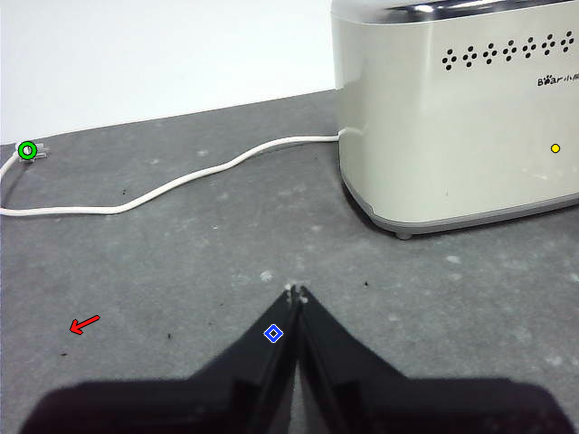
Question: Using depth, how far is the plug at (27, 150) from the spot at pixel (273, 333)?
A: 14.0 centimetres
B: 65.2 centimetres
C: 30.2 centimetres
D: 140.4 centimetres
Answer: B: 65.2 centimetres

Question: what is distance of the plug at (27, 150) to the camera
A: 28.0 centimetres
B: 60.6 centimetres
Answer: B: 60.6 centimetres

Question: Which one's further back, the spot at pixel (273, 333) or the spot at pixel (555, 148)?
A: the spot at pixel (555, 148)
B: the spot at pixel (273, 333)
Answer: A: the spot at pixel (555, 148)

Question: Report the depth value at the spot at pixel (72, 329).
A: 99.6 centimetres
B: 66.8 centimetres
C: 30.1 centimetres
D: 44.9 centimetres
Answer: C: 30.1 centimetres

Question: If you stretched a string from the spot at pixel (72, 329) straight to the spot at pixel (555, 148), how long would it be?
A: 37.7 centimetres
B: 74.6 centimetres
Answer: A: 37.7 centimetres

